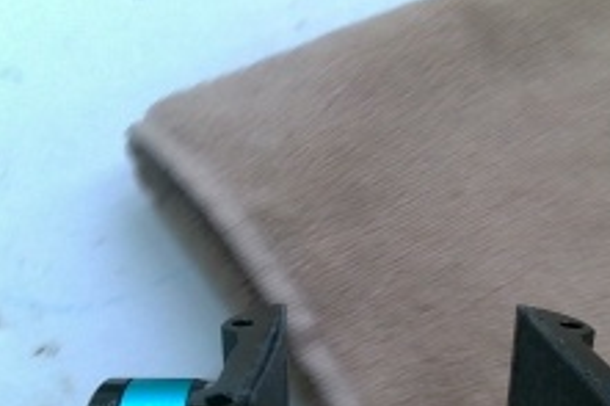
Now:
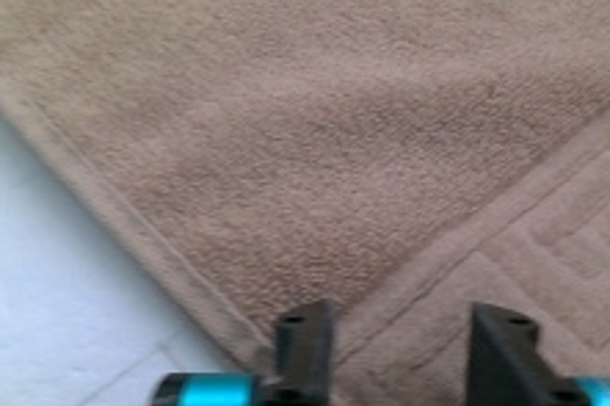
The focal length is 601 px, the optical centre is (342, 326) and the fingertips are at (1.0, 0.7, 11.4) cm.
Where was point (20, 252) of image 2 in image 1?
[158, 350]
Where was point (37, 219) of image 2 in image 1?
[175, 318]
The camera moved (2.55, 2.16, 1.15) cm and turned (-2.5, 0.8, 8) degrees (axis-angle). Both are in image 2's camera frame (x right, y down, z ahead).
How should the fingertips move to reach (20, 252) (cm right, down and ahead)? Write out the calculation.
Match in image 1: (158, 350)
Lens distortion: small
Without the rotation = (158, 350) rotated by (2.5, -0.8, -8) degrees = (152, 350)
Disparity in x = 152 − 20 = 132 px
Pixels from centre = 152 − 342 = -190 px
Depth = (focal length × move right − pixels from centre × move ahead) ÷ disparity = (601 × 2.55 − (-190) × 1.15) ÷ 132 = (1532.55 − (-218.5)) ÷ 132 = 1751.05 ÷ 132 = 13.3 cm
Right of the camera = (x − centre x) × depth ÷ focal length = (20 − 342) × 13.3 ÷ 601 = -7.1 cm
Down from the camera = (y − centre y) × depth ÷ focal length = (252 − 326) × 13.3 ÷ 601 = -1.6 cm
From the fingertips = (right, down, depth) − fingertips = (-7.1, -1.6, 13.3) − (1.0, 0.7, 11.4) = (-8.1, -2.3, 1.9) cm
Between the fingers? no
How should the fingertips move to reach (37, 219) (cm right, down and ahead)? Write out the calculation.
Match in image 1: (175, 318)
Lens distortion: small
Without the rotation = (175, 318) rotated by (2.5, -0.8, -8) degrees = (165, 316)
Disparity in x = 165 − 37 = 128 px
Pixels from centre = 165 − 342 = -177 px
Depth = (focal length × move right − pixels from centre × move ahead) ÷ disparity = (601 × 2.55 − (-177) × 1.15) ÷ 128 = (1532.55 − (-203.55)) ÷ 128 = 1736.1 ÷ 128 = 13.6 cm
Right of the camera = (x − centre x) × depth ÷ focal length = (37 − 342) × 13.6 ÷ 601 = -6.9 cm
Down from the camera = (y − centre y) × depth ÷ focal length = (219 − 326) × 13.6 ÷ 601 = -2.4 cm
From the fingertips = (right, down, depth) − fingertips = (-6.9, -2.4, 13.6) − (1.0, 0.7, 11.4) = (-7.9, -3.1, 2.2) cm
Between the fingers? no
